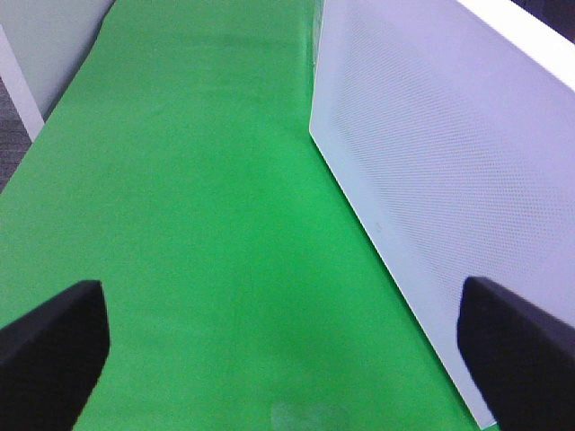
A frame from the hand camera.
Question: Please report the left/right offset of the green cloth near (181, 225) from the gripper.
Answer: 10.4 centimetres to the left

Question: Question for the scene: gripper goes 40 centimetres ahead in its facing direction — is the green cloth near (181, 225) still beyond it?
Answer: no

